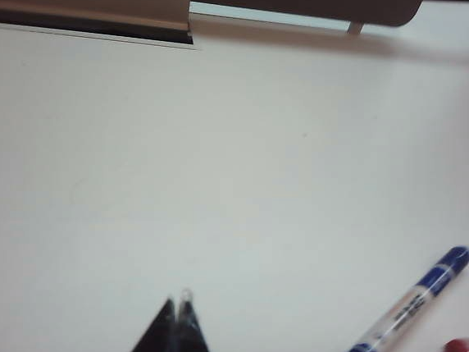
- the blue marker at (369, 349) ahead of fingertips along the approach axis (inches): 3
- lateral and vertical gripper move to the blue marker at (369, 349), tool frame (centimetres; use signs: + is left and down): -9, 11
